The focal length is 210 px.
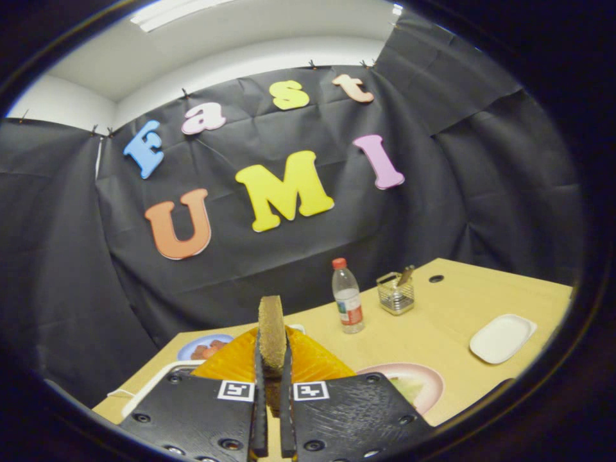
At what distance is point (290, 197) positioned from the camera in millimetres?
832

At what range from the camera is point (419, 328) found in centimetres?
37.8

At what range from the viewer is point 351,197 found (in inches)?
34.05

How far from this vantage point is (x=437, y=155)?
878 mm

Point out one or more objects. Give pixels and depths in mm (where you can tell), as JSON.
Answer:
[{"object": "table", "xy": [441, 333]}, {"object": "bottle", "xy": [347, 296], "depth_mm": 455}, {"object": "blue plate", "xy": [187, 351], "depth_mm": 458}, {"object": "white tray", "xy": [502, 338]}, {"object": "bread", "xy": [271, 333]}, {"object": "pink plate", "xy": [428, 385]}]

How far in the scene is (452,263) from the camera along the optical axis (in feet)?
2.05

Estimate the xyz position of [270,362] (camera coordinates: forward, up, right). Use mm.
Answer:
(83, -77, -16)

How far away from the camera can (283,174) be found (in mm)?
832

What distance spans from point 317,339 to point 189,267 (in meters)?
0.60

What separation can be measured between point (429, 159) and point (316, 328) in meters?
1.03

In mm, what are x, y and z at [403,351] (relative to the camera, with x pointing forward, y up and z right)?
(322, -280, 210)

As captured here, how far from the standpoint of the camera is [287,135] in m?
0.83

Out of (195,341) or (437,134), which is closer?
(195,341)

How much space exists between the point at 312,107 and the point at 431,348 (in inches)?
45.10

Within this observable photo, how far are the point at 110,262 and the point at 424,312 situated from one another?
3.871 feet

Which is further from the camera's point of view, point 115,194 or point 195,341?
point 115,194

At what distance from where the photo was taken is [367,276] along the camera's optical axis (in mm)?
869
